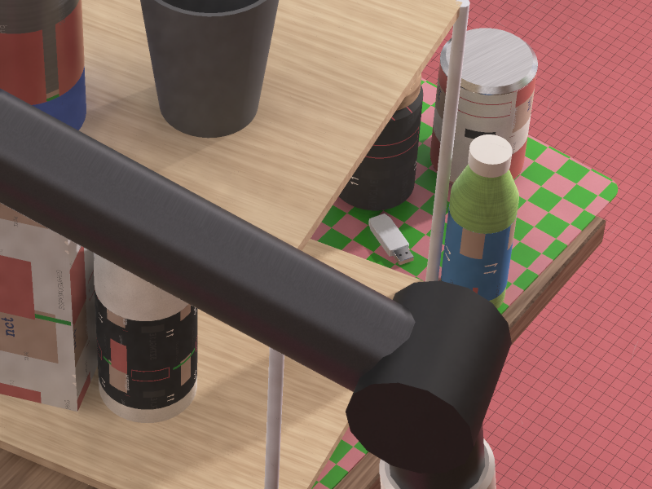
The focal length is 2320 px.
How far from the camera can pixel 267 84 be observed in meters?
1.466

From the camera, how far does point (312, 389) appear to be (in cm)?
165.3

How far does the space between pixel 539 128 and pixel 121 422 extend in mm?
1289

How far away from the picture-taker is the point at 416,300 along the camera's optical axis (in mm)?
1188

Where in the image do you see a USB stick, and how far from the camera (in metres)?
[390,238], 1.760 metres

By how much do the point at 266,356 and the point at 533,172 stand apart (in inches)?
11.45

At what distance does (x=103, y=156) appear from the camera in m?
1.165

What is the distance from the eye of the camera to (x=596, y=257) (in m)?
2.677

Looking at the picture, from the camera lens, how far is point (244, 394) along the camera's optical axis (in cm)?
164.8

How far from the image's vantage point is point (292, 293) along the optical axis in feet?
3.813

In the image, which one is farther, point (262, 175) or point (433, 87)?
point (433, 87)

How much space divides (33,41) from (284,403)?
0.398 meters

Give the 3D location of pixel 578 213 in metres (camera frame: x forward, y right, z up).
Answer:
(1.797, 0.195, 0.024)

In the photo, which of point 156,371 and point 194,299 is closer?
point 194,299

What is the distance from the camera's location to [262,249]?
1167 mm

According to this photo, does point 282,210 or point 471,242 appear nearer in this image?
point 282,210

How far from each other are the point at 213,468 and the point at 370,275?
0.705 feet

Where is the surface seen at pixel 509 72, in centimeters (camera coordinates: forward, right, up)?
(174.1, 13.8, 12.8)
